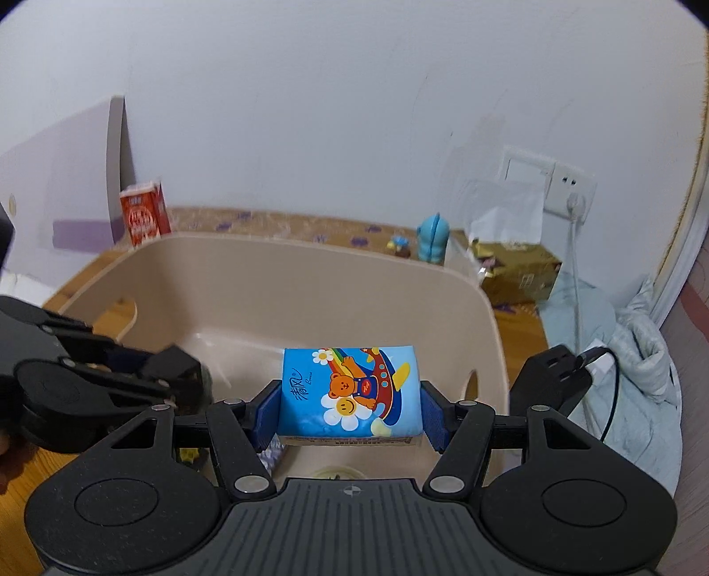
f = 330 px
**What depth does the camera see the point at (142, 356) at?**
About 19.2 cm

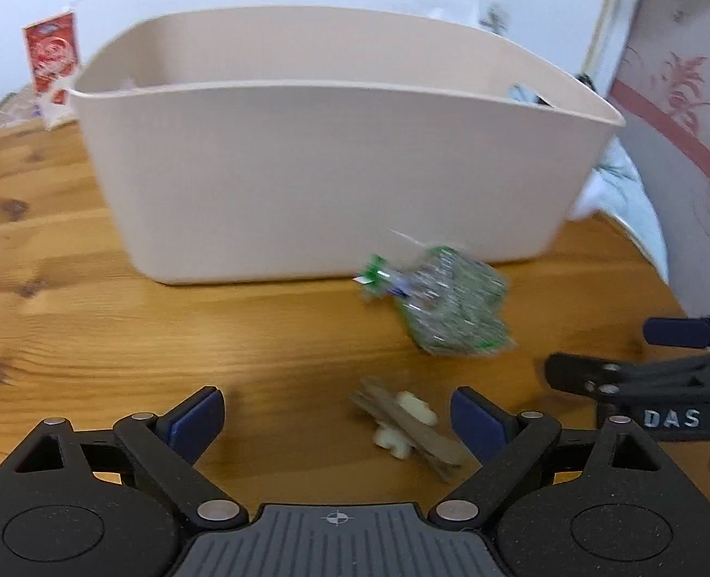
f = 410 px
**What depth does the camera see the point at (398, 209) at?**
About 18.9 cm

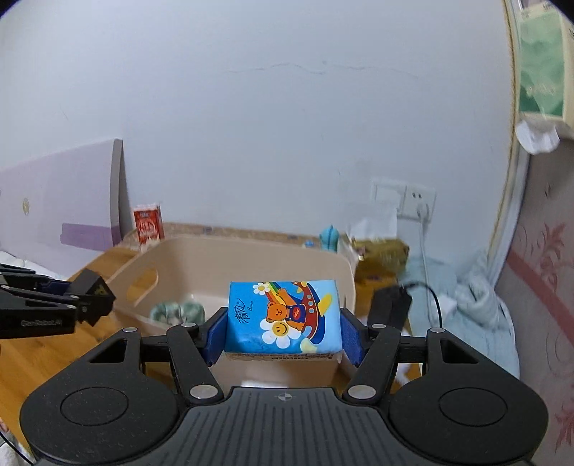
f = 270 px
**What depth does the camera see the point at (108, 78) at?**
About 62.8 cm

